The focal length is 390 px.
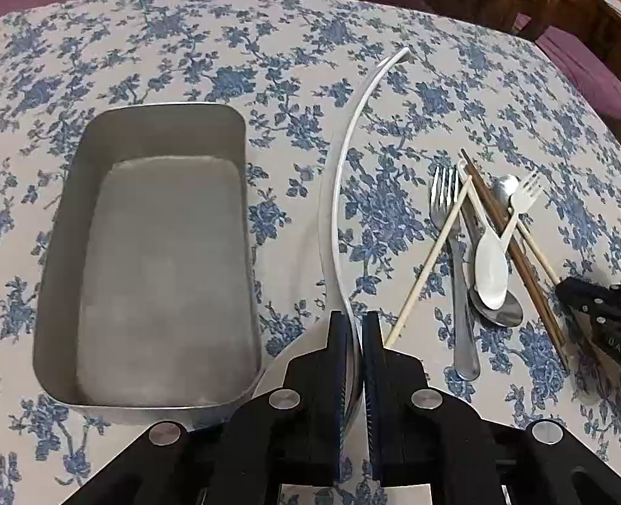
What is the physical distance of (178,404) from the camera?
0.668 ft

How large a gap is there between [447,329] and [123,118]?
0.282 metres

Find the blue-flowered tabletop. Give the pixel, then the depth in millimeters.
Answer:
(166, 50), 387 millimeters

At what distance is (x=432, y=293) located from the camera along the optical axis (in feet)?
0.883

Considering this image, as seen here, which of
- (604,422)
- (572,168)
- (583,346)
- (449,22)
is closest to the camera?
(604,422)

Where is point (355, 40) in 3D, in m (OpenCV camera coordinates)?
(0.054, -0.281, 0.457)

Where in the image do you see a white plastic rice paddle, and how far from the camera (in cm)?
[490,271], 25.7 cm

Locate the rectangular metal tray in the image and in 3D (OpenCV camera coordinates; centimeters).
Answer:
[60, 239], at (-15.3, -0.5, 20.0)

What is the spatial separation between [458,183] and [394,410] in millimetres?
298

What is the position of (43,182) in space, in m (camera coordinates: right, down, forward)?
(-0.230, -0.054, 0.268)

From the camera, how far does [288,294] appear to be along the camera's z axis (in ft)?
0.831

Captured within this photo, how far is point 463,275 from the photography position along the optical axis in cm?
27.9

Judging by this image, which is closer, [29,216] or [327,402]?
[327,402]

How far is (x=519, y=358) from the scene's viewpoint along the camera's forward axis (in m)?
0.247

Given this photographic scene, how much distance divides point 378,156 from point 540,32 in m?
0.699

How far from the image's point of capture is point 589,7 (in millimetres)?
1022

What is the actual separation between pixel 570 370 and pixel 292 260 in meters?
0.234

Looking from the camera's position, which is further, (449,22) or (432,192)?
(449,22)

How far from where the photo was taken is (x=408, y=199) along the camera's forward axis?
12.37 inches

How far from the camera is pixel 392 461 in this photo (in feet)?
0.211
